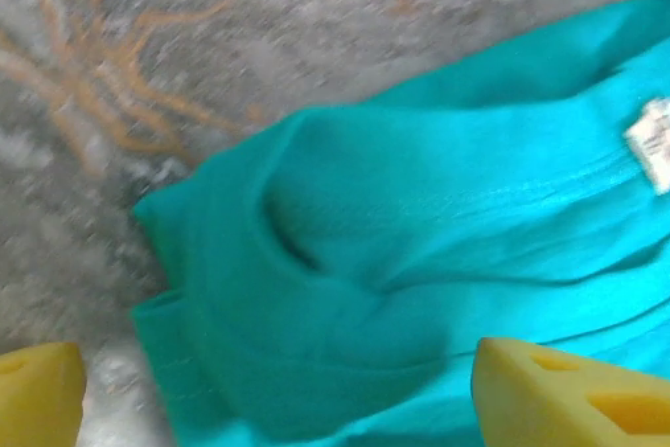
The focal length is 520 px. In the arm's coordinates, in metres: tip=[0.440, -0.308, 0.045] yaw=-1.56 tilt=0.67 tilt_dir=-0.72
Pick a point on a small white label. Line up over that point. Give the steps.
Small white label: at (658, 136)
Where the gripper would land: (275, 369)
Offset right in the image ≈ 0.096 m
Offset up in the image ≈ 0.045 m
Image right, in the arm's axes = (cos(yaw), sin(yaw)) = (cos(-1.56), sin(-1.56)) = (0.011, -1.000)
Image up, in the arm's axes = (-sin(yaw), cos(yaw)) = (1.000, 0.011)
Move = offset right × image right + offset up × image up = 0.096 × (0.011, -1.000) + 0.045 × (1.000, 0.011) = (0.046, -0.096) m
Goal = tip + move = (0.440, -0.308) + (0.046, -0.096) = (0.486, -0.404) m
Distance to move = √(0.046² + (-0.096)²) = 0.106 m
Lined up already (within 0.02 m)? 0.106 ≥ 0.02, so no
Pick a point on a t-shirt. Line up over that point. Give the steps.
T-shirt: at (434, 279)
Where the gripper would land: (275, 369)
Offset right in the image ≈ 0.029 m
Offset up in the image ≈ 0.015 m
Image right, in the arm's axes = (cos(yaw), sin(yaw)) = (cos(-1.56), sin(-1.56)) = (0.011, -1.000)
Image up, in the arm's axes = (-sin(yaw), cos(yaw)) = (1.000, 0.011)
Move = offset right × image right + offset up × image up = 0.029 × (0.011, -1.000) + 0.015 × (1.000, 0.011) = (0.015, -0.029) m
Goal = tip + move = (0.440, -0.308) + (0.015, -0.029) = (0.455, -0.337) m
Distance to move = √(0.015² + (-0.029)²) = 0.033 m
Lined up already (within 0.02 m)? 0.033 ≥ 0.02, so no
